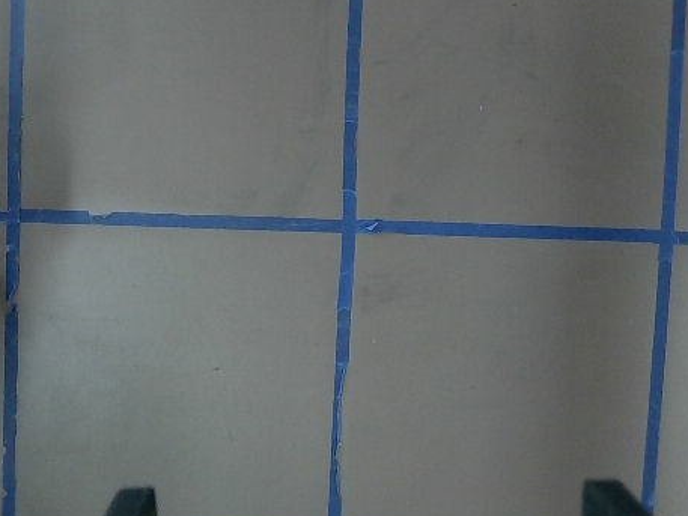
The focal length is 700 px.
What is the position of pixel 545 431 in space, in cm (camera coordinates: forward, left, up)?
(53.2, -15.1, -13.0)

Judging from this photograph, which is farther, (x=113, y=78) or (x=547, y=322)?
(x=547, y=322)

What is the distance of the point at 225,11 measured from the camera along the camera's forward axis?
0.494 metres

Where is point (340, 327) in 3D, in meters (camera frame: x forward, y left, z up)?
(0.516, 0.002, -0.051)

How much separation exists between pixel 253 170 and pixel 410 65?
0.136 m

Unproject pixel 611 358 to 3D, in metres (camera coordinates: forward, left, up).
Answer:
(0.531, -0.199, -0.075)

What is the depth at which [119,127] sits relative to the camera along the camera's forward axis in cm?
49.5

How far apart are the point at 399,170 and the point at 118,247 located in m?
0.212

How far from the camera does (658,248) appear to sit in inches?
20.77

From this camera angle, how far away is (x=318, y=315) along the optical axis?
0.515 metres

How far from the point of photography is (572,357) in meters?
0.529

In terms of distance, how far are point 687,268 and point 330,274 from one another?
0.265 m

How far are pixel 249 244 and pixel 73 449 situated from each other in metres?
0.200

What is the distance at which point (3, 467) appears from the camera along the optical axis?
50.6 cm

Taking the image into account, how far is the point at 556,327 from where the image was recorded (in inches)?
20.75

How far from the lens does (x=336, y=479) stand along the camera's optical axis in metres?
0.524

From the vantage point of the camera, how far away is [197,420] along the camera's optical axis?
51.4 centimetres

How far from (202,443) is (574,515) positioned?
11.22 inches

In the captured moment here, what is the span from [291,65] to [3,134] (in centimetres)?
21.2
